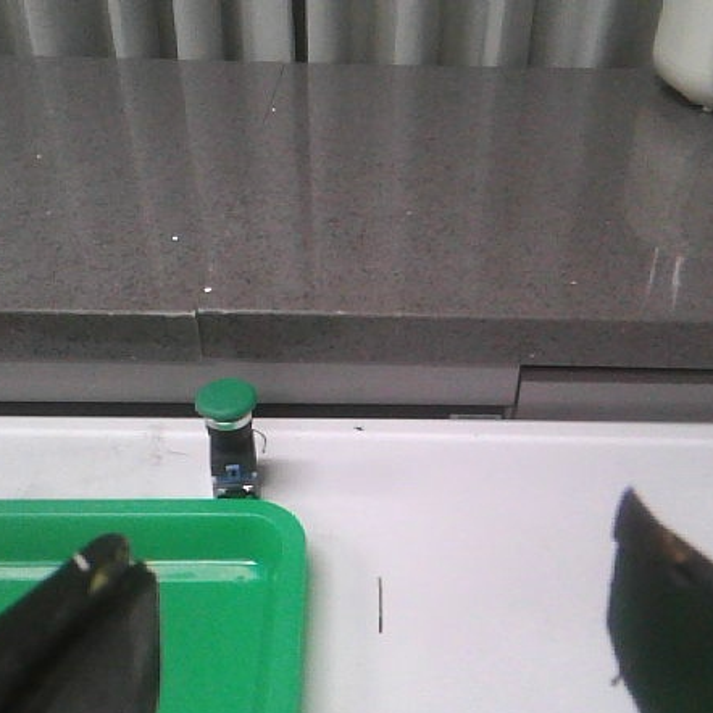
how much further does the gripper need to advance to be level with the green button at pixel column 225, row 399
Answer in a sentence. Along the gripper's pointing direction, the green button at pixel column 225, row 399 lies ahead of the fingertips by 35.3 centimetres.
The green button at pixel column 225, row 399: left or right of the hand? Answer in a sentence. In this image, the green button at pixel column 225, row 399 sits on the gripper's left.
